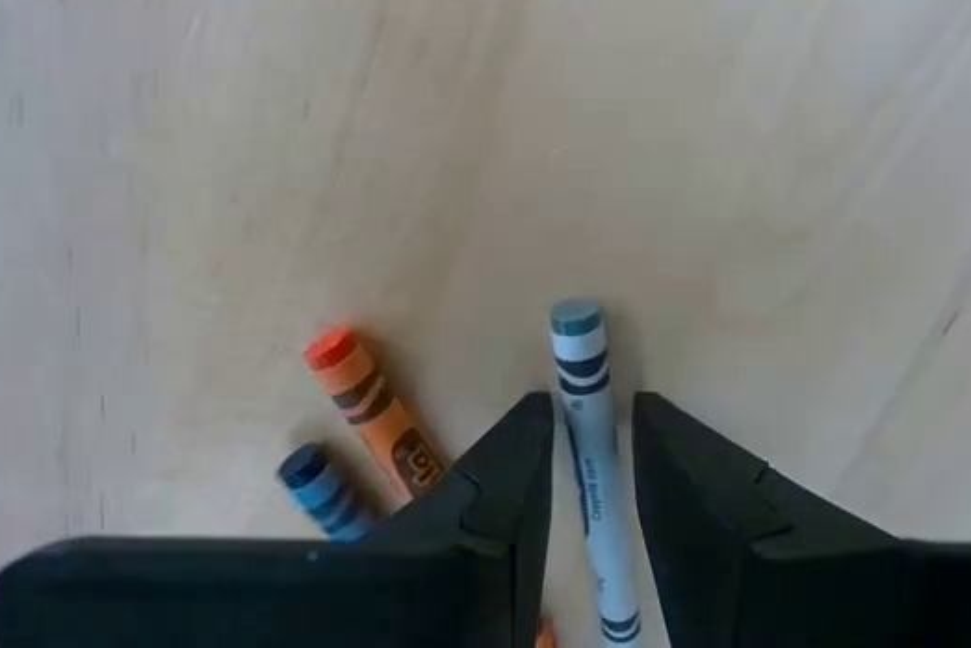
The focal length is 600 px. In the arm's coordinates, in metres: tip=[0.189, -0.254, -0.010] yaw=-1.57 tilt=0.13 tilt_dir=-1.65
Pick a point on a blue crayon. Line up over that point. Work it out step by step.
Blue crayon: at (322, 492)
Where the gripper would land: (598, 423)
Gap right in the picture: about -0.049 m
Gap up in the picture: about -0.007 m
Picture right, in the arm's axes = (cos(yaw), sin(yaw)) = (cos(-1.57), sin(-1.57)) = (0.001, -1.000)
Picture up, in the arm's axes = (-sin(yaw), cos(yaw)) = (1.000, 0.001)
Move = gap right * picture right + gap up * picture up = -0.049 * (0.001, -1.000) + (-0.007) * (1.000, 0.001) = (-0.007, 0.049) m
Goal = tip + move = (0.189, -0.254) + (-0.007, 0.049) = (0.182, -0.205) m
Distance to move = sqrt((-0.007)^2 + 0.049^2) = 0.049 m
Lined up before the move (within 0.02 m)? 0.049 >= 0.02, so no
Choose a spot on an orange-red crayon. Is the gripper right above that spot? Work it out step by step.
Orange-red crayon: at (338, 359)
Where the gripper would land: (598, 423)
Gap right in the picture: about -0.043 m
Gap up in the picture: about 0.018 m
Picture right, in the arm's axes = (cos(yaw), sin(yaw)) = (cos(-1.57), sin(-1.57)) = (0.001, -1.000)
Picture up, in the arm's axes = (-sin(yaw), cos(yaw)) = (1.000, 0.001)
Move = gap right * picture right + gap up * picture up = -0.043 * (0.001, -1.000) + 0.018 * (1.000, 0.001) = (0.018, 0.043) m
Goal = tip + move = (0.189, -0.254) + (0.018, 0.043) = (0.207, -0.211) m
Distance to move = sqrt(0.018^2 + 0.043^2) = 0.047 m
Lined up (within 0.02 m)? 0.047 >= 0.02, so no
